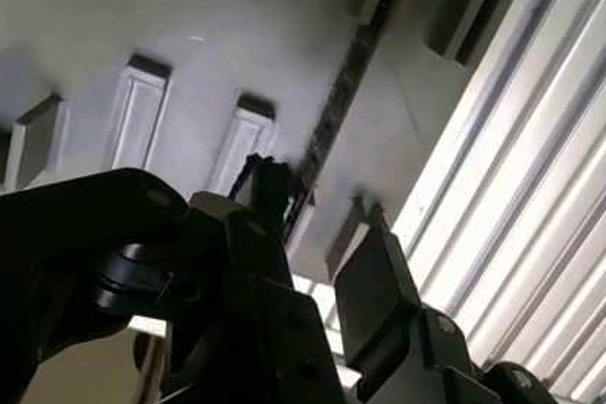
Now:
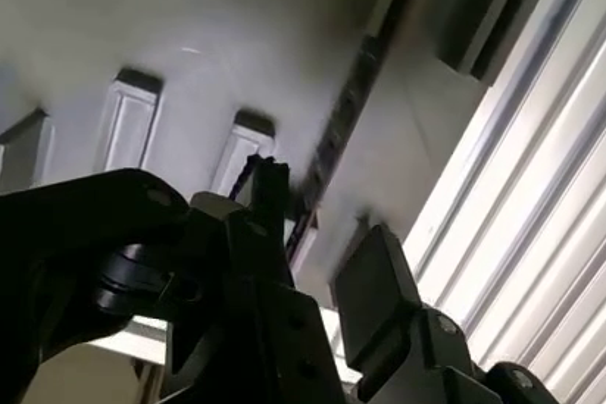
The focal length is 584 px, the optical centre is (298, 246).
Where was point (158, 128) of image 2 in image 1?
[166, 111]
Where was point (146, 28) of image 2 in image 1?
[155, 18]
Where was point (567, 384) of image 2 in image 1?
[551, 357]
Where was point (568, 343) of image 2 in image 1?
[552, 317]
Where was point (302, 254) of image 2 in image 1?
[300, 230]
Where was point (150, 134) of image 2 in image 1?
[159, 117]
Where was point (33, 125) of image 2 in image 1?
[49, 108]
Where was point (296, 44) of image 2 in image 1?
[295, 33]
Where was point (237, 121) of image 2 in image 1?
[240, 104]
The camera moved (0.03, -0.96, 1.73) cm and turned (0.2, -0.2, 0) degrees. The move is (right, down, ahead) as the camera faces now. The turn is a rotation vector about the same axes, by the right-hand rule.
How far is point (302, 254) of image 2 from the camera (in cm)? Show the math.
Same point in image 1: (300, 230)
Lens distortion: small
With the camera's turn undone = (300, 230) rotated by (-0.2, 0.2, 0) degrees = (302, 232)
Disparity in y = 232 − 254 = -22 px
Pixels from centre = 232 − 246 = -14 px
Depth = (focal length × move down − pixels from centre × move ahead) ÷ disparity = (584 × (-0.96) − (-14) × 1.73) ÷ (-22) = (-560.64 − (-24.22)) ÷ (-22) = -536.42 ÷ (-22) = 24.4 cm
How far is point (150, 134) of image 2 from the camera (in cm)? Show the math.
Same point in image 1: (159, 117)
Lens distortion: small
With the camera's turn undone = (159, 117) rotated by (-0.2, 0.2, 0) degrees = (161, 119)
Disparity in y = 119 − 134 = -15 px
Pixels from centre = 119 − 246 = -127 px
Depth = (focal length × move down − pixels from centre × move ahead) ÷ disparity = (584 × (-0.96) − (-127) × 1.73) ÷ (-15) = (-560.64 − (-219.71)) ÷ (-15) = -340.93 ÷ (-15) = 22.7 cm
